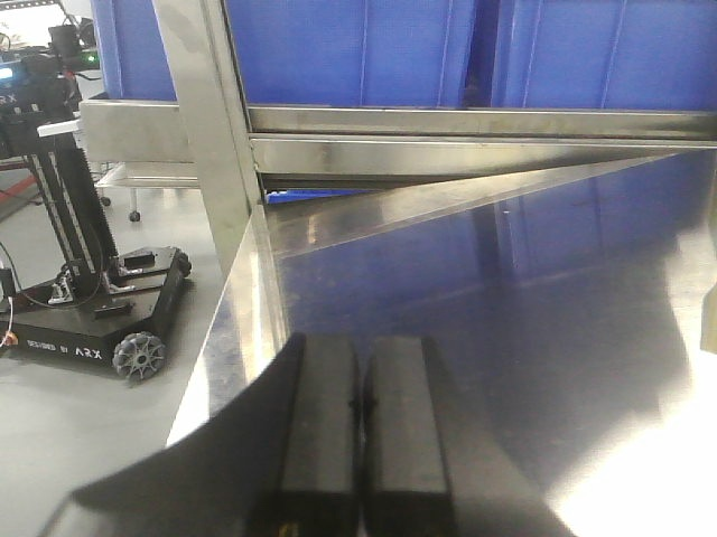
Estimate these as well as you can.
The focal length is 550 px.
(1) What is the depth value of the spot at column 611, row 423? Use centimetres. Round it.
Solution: 29 cm
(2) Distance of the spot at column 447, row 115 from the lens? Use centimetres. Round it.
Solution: 64 cm
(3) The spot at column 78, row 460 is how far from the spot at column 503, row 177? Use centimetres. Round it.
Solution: 116 cm
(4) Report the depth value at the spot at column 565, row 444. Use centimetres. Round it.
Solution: 27 cm
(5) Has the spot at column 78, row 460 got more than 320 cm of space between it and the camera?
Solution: No
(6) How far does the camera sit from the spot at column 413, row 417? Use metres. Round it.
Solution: 0.08 m
